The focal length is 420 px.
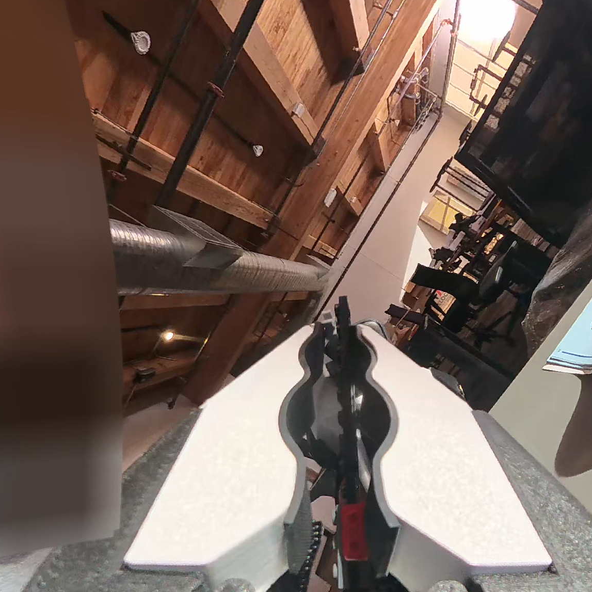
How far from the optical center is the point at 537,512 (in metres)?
0.063

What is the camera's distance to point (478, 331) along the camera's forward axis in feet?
12.139

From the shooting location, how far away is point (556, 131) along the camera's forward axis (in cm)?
112.8

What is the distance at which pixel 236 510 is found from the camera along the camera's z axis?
0.068 metres

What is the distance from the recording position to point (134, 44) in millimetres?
3035

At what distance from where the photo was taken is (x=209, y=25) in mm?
3656
